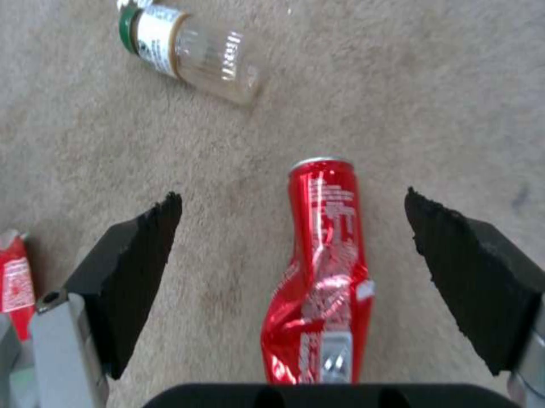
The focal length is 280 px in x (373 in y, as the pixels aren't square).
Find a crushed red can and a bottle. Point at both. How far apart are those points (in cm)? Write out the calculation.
Crushed red can: at (323, 266), depth ~ 18.8 cm
Bottle: at (187, 51), depth ~ 27.3 cm
Offset in the image plane ~ 18.9 cm
Depth offset = 27.3 - 18.8 = 8.5 cm
Straight-line distance = sqrt(offset in the image plane**2 + depth offset**2) = sqrt(18.9**2 + 8.5**2) = 20.7 cm
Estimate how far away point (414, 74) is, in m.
0.244
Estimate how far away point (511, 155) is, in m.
0.210
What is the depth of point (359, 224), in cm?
19.9
